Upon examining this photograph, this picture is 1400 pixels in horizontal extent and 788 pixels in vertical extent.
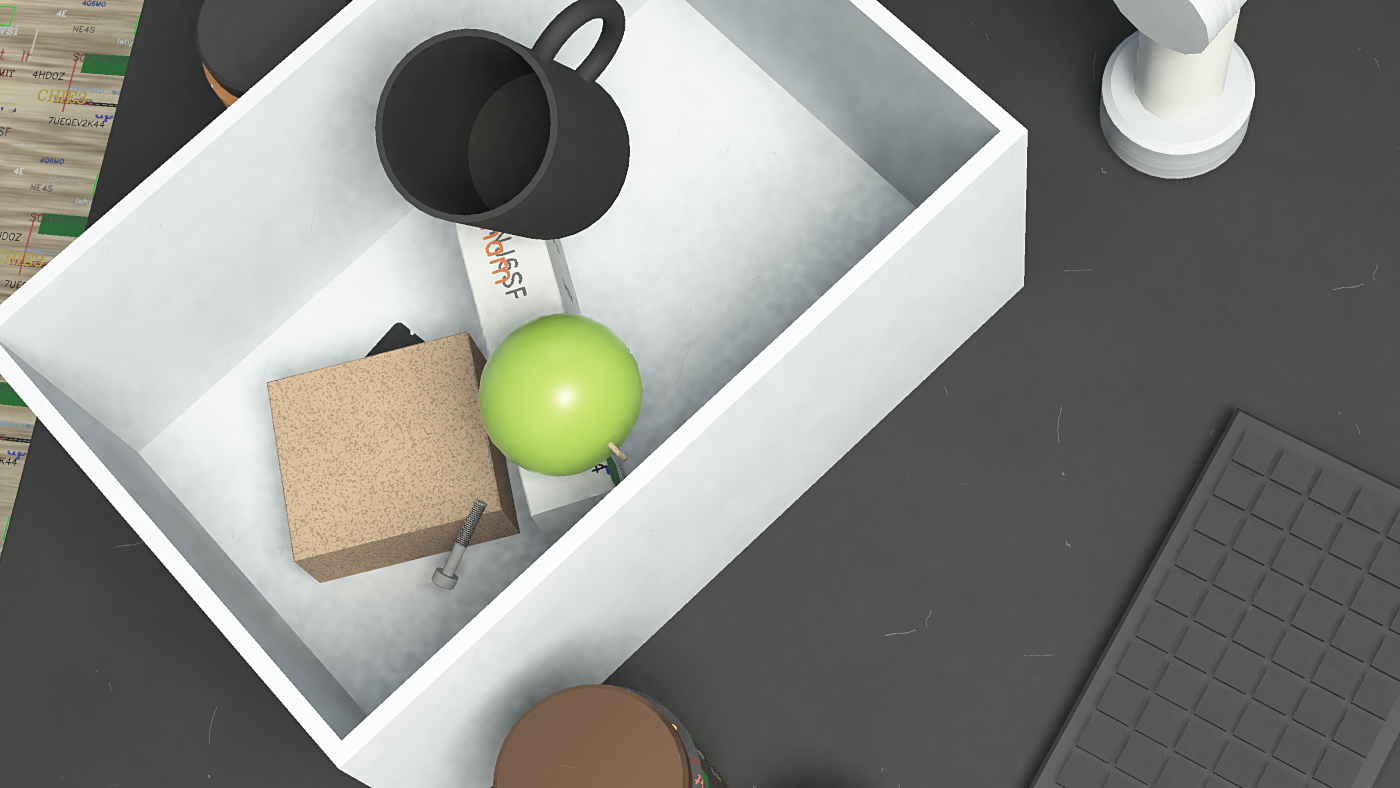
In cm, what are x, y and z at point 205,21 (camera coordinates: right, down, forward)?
(-23.8, -17.9, 102.2)

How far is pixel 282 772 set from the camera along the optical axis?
100.9cm

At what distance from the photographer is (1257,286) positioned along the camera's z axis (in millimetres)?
1024

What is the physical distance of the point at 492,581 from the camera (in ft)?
3.356

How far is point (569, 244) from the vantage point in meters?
1.077

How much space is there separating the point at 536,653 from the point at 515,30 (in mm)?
322

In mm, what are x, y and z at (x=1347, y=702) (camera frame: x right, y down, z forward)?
(286, 136, 940)

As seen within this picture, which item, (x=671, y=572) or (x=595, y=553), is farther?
(x=671, y=572)

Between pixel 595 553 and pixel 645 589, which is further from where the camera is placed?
pixel 645 589

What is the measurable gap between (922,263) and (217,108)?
1.415 feet

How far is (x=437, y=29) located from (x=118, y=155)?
0.236 metres

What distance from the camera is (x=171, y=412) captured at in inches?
41.98

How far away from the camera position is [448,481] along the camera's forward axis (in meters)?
0.996

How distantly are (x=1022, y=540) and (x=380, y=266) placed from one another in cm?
35.3

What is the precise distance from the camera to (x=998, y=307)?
1035 millimetres

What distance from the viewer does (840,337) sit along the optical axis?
897mm

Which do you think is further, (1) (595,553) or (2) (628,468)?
(2) (628,468)
